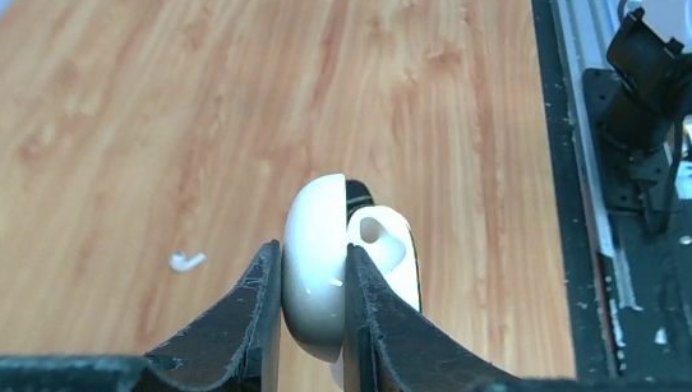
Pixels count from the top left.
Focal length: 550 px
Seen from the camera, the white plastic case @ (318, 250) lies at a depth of 5 inches.
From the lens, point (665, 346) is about 19 inches away.
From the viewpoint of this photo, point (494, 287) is 20 inches away.
